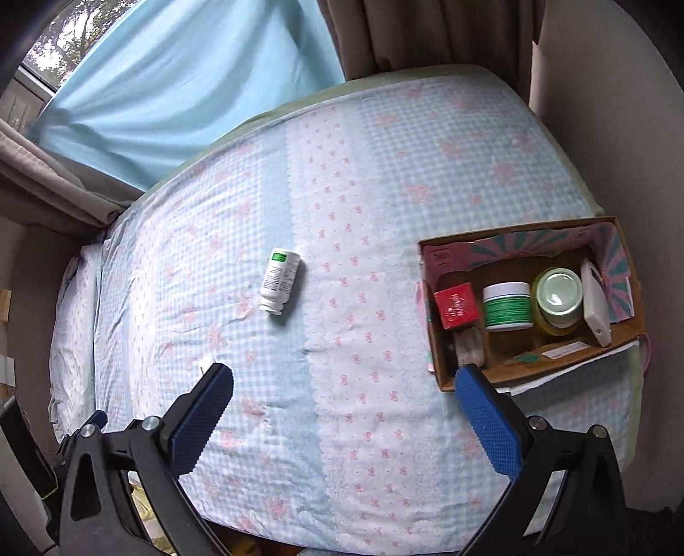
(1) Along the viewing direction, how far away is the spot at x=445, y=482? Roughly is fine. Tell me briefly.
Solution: 29cm, roughly.
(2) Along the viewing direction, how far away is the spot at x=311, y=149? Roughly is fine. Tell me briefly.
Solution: 50cm, roughly.
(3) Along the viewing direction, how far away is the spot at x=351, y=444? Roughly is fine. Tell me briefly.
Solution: 35cm, roughly.
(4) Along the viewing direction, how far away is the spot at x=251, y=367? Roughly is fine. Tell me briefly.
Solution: 44cm, roughly.
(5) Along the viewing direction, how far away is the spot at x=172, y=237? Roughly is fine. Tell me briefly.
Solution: 59cm, roughly.
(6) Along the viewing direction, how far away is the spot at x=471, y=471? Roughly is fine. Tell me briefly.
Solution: 28cm, roughly.
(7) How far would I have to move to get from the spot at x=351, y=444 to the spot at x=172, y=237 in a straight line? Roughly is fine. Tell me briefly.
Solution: My estimate is 65cm.
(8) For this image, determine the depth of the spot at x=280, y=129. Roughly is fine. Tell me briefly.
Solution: Approximately 55cm.
